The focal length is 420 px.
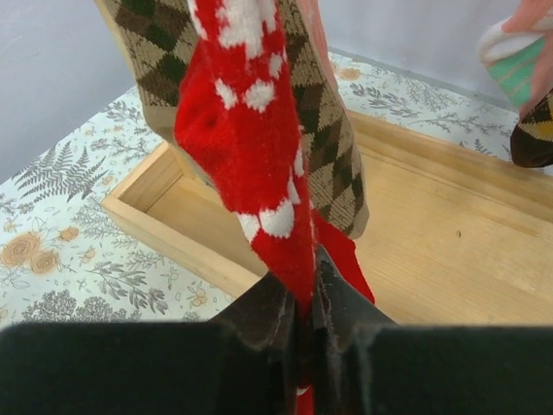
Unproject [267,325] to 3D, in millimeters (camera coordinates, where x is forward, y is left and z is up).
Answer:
(78, 1, -22)

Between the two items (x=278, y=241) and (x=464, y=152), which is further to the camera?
(x=464, y=152)

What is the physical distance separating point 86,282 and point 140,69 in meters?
0.346

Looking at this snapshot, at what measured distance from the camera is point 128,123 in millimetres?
597

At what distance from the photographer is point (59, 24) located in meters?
0.577

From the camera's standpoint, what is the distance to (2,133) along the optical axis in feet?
1.917

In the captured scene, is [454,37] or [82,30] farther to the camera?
[82,30]

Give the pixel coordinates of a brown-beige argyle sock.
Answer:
(324, 149)

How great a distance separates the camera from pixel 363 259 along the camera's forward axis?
1.333 ft

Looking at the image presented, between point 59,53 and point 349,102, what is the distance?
0.404 meters

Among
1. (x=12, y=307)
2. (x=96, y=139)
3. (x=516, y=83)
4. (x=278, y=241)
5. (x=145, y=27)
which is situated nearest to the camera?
(x=278, y=241)

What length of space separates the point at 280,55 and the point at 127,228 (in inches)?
16.40

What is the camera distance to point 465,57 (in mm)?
519

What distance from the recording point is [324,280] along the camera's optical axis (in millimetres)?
104

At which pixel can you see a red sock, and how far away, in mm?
(246,109), 71 mm

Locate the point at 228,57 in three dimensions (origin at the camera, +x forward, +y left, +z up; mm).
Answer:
(66, 7, 23)

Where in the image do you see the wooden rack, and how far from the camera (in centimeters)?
(494,256), 38.4 centimeters

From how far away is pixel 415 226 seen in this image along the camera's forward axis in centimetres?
41.7

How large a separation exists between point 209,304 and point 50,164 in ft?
1.052

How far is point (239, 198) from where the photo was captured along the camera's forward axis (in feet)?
0.274
